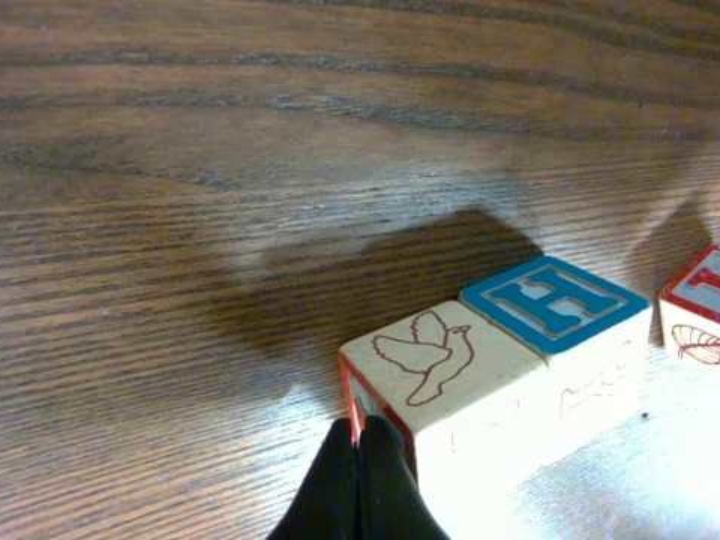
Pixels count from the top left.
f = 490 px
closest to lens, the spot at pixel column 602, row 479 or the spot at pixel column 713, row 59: spot at pixel column 713, row 59
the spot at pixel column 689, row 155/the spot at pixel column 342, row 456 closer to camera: spot at pixel column 342, row 456
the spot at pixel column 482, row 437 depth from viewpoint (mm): 90
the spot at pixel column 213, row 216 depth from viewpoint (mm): 82
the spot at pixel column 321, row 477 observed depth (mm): 69
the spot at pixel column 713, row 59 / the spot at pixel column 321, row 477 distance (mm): 144
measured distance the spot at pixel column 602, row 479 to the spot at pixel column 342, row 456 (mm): 161
